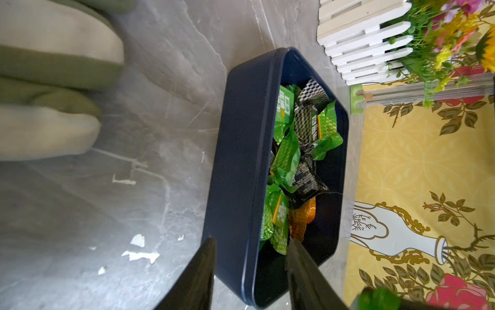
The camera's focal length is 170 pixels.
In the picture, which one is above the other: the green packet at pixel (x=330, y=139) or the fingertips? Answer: the green packet at pixel (x=330, y=139)
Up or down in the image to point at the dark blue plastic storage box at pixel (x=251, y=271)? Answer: down
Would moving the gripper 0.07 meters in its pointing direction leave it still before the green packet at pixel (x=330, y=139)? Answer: yes
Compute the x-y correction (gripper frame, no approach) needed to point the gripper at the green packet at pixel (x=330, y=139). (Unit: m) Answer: 0.100 meters to the right, 0.004 meters up
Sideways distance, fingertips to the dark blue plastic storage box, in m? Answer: 0.002 meters to the right
